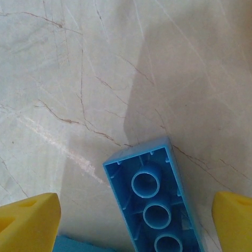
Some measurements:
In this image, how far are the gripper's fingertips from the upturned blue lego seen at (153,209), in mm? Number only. 18
